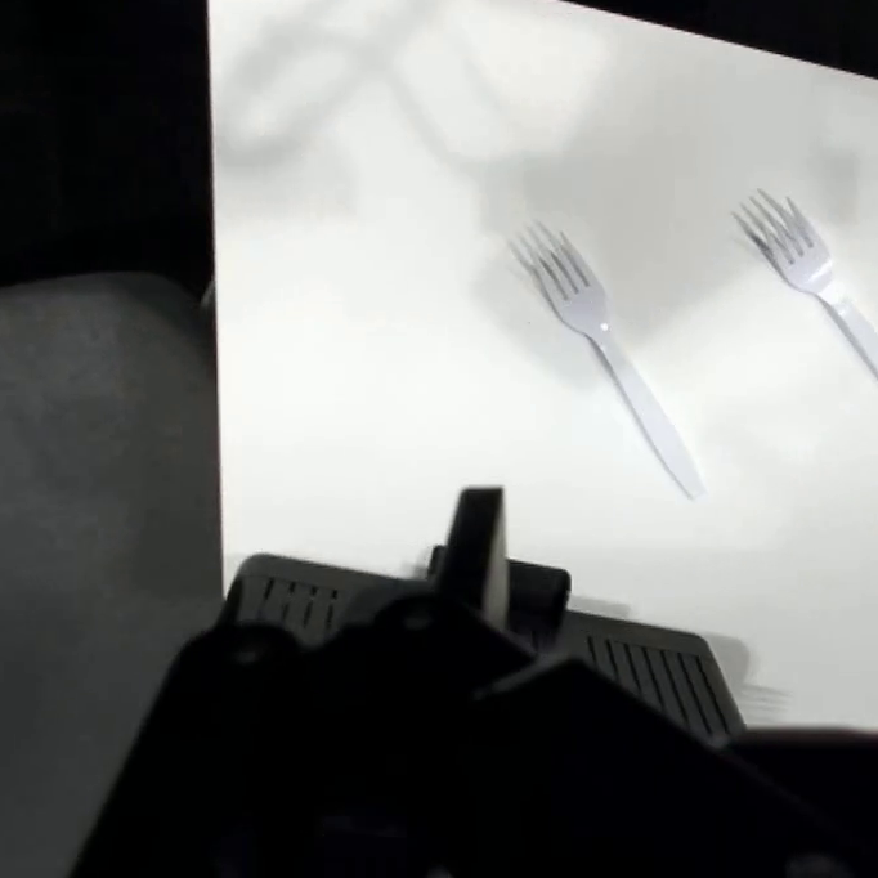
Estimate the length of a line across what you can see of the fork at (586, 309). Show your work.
Real size ≈ 14.4 cm
Opposite edges: (528, 228), (689, 453)
Apparent size = √((689 − 528)² + (453 − 228)²) = 277 px
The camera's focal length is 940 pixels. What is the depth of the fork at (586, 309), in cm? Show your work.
Distance from the camera = focal length × real size ÷ apparent size = 940 × 14.4 ÷ 277 = 48.9 cm
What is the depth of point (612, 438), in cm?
48.9
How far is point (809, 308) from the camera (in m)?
0.48
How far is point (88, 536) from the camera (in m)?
0.73
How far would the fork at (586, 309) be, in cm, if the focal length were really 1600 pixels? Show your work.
Distance from the camera = focal length × real size ÷ apparent size = 1600 × 14.4 ÷ 277 = 83.2 cm
